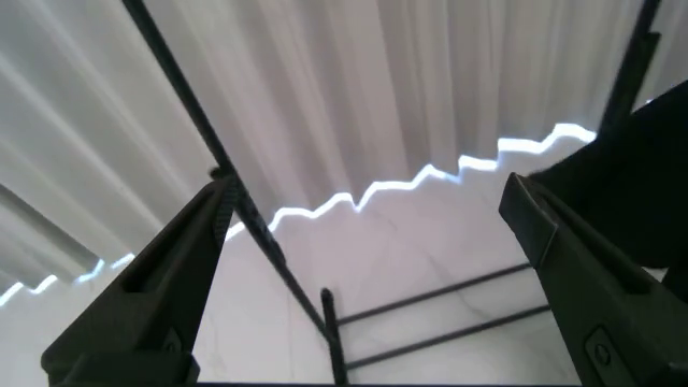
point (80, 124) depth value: 1.04 metres
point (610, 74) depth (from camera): 1.26 metres
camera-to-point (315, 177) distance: 1.38 metres
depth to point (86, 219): 1.28 metres
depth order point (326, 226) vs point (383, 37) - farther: Point (326, 226)
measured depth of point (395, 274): 1.18 metres
